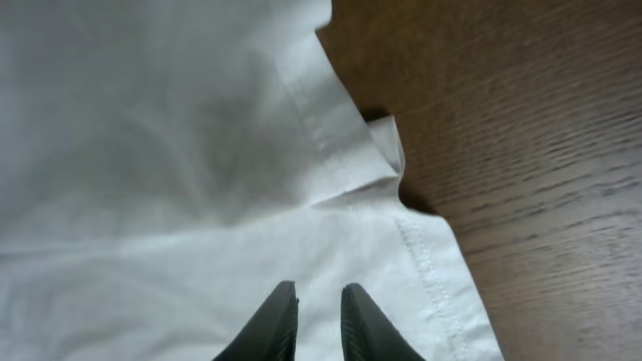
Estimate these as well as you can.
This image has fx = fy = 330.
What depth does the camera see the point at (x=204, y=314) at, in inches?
Maybe 7.3 inches.
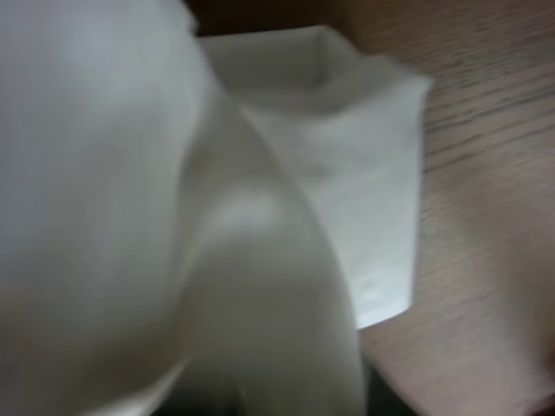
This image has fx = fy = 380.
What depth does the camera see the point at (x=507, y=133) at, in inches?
Maybe 7.3 inches.
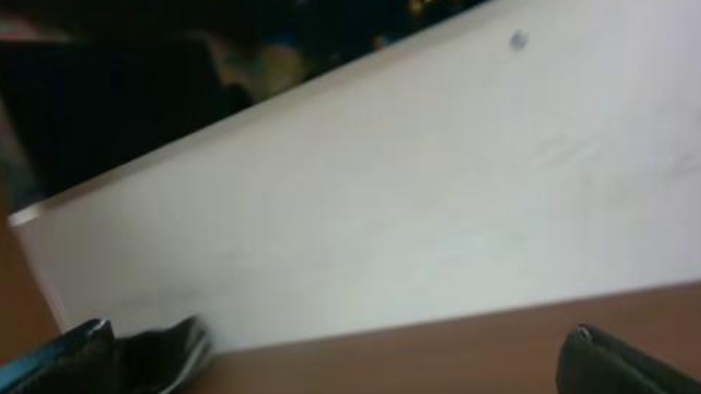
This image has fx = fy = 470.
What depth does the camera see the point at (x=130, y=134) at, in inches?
Maybe 33.4 inches.
